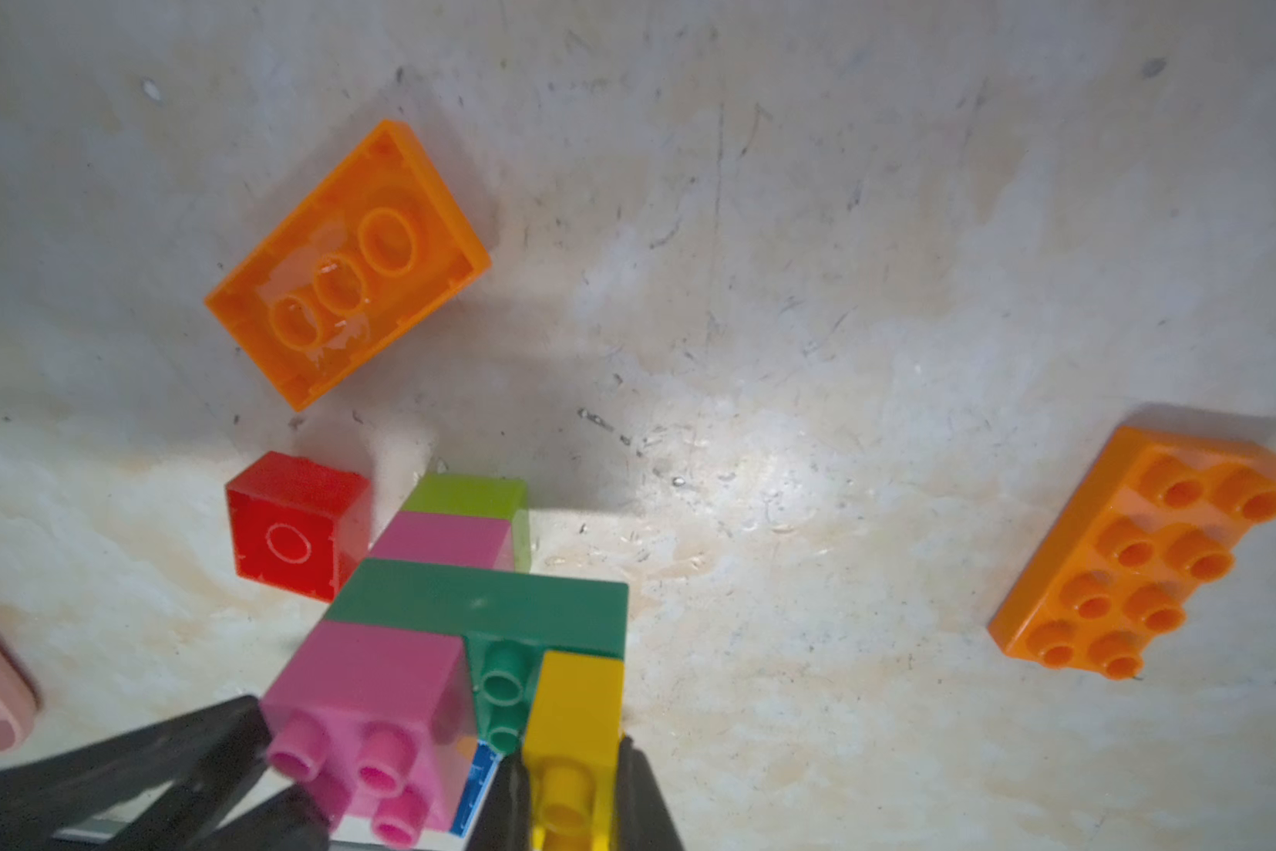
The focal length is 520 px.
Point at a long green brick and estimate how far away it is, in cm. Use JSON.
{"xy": [517, 616], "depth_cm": 10.2}
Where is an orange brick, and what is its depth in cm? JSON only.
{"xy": [373, 253], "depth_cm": 11.5}
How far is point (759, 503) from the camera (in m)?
0.146
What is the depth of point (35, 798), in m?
0.082
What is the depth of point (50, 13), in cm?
11.3
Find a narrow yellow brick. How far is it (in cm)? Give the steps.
Position in the image: (574, 732)
Edge pixels: (524, 763), (615, 771)
Size in pixels = √((615 − 524)² + (771 − 763)²) = 91 px
Actual size ≈ 1.4 cm
Distance from the camera = focal length × actual size / size in pixels = 520 × 1.4 / 91 = 8.0 cm
